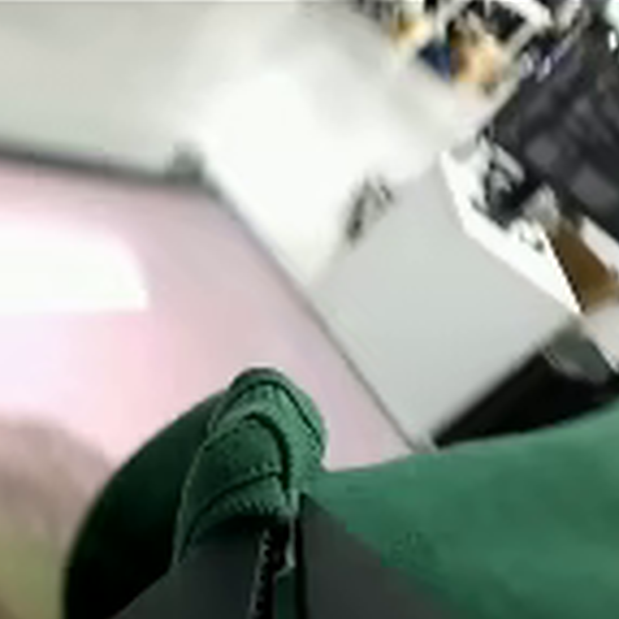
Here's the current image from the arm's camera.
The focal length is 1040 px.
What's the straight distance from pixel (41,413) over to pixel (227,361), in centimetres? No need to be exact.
29 centimetres
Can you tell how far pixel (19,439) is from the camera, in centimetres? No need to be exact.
83 centimetres
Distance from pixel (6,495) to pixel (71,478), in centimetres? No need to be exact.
7 centimetres
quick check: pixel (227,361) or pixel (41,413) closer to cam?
pixel (41,413)
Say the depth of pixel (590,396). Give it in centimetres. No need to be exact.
294 centimetres
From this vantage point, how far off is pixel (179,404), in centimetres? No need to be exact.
101 centimetres
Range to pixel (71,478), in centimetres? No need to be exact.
84 centimetres
